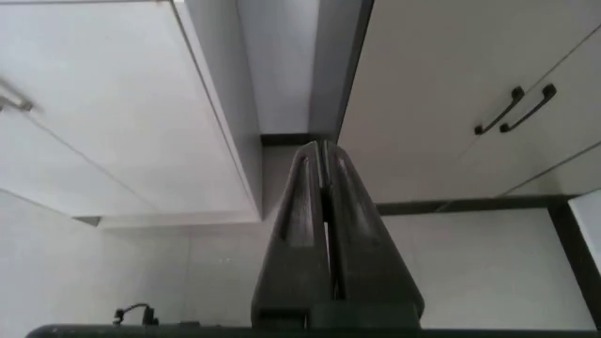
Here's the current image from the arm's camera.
Compute the depth of the spot at pixel <46, 284> in camera coordinates. Roughly is fine. -> about 92 centimeters
What's the camera's distance to the spot at pixel <151, 309>? Roughly is fine. -> about 91 centimeters
How far apart, point to point, are the spot at pixel <151, 309> and the spot at pixel <46, 284>? Roughly is fine. -> about 33 centimeters
